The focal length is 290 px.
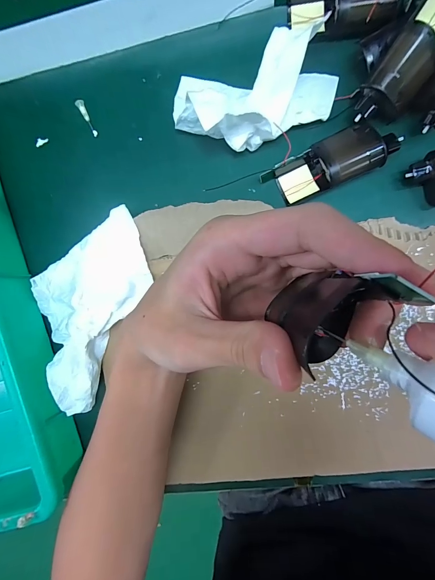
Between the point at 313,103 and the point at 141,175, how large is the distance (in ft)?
0.507

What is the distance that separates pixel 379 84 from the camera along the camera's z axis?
20.3cm

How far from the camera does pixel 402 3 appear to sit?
7.99 inches

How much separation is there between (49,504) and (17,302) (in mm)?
153

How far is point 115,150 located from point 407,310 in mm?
282

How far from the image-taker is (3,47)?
0.932ft

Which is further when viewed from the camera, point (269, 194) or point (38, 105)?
point (38, 105)

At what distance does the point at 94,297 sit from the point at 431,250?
0.270 meters

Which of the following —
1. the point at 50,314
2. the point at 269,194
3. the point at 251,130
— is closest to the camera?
the point at 251,130

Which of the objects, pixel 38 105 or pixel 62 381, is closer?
pixel 62 381

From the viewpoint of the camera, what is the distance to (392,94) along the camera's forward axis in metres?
0.206

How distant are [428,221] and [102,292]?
0.269 metres

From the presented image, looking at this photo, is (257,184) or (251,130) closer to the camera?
(251,130)

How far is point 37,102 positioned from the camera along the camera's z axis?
0.902ft

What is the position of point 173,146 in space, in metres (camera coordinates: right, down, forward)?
(-0.038, -0.125, 0.255)

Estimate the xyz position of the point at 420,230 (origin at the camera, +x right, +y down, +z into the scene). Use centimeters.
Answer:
(15.8, -4.6, 22.7)

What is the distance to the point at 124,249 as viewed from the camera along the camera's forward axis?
24.8 centimetres

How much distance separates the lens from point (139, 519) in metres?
0.222

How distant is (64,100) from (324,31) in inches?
9.08

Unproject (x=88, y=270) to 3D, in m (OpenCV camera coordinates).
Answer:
(-0.110, -0.017, 0.248)

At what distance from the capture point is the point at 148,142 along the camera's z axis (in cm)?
25.9

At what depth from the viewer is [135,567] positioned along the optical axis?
0.228 m

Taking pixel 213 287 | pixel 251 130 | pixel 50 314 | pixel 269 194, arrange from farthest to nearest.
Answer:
pixel 50 314, pixel 269 194, pixel 251 130, pixel 213 287
